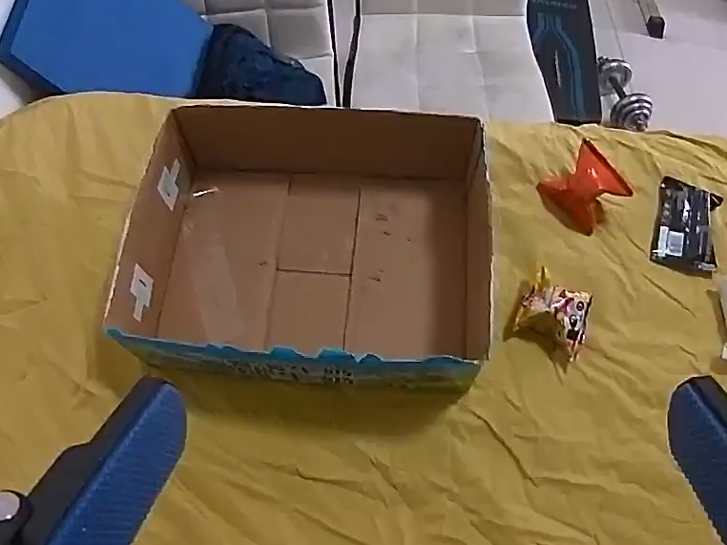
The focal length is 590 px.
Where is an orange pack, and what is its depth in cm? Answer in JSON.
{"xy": [581, 186], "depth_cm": 62.2}
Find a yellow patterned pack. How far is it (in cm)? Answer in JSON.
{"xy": [553, 313], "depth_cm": 54.3}
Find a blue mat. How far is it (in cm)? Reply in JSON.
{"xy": [98, 8], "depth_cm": 77.1}
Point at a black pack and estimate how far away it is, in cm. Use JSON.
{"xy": [685, 220], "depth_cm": 64.3}
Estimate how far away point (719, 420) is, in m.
0.094
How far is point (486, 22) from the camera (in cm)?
129.1
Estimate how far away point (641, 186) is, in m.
0.679
